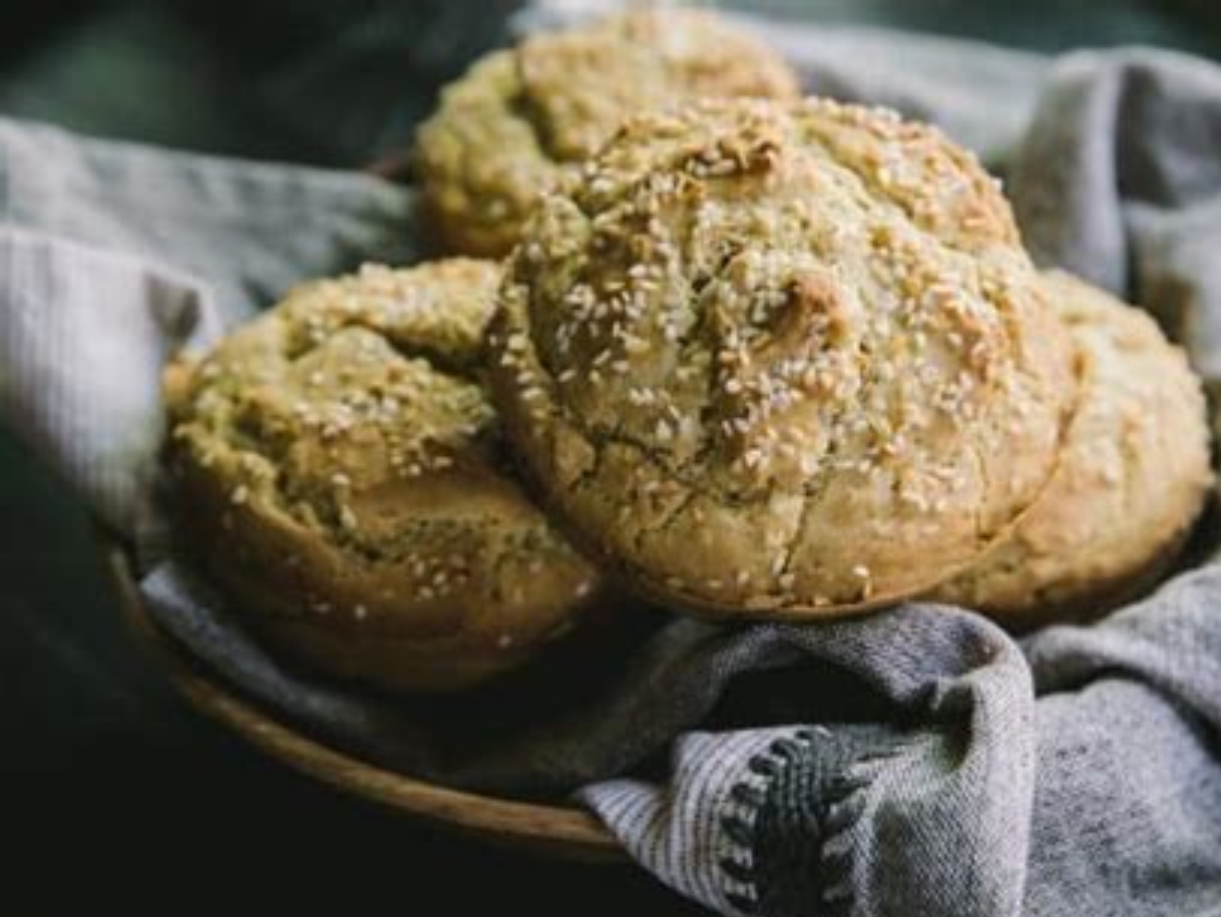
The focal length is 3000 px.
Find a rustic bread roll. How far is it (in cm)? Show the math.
Position in the image: (780, 359)
Opposite edges: (497, 317), (1063, 401)
Span in the image = sqrt((1063 - 497)^2 + (401 - 317)^2) = 572 px
Physical span: about 9.5 cm
Distance from the camera = focal length * physical span / span in the image = 3000 * 9.5 / 572 = 49.8 cm
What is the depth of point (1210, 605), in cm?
51.8
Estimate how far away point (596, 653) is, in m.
0.546
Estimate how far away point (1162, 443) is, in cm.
55.1
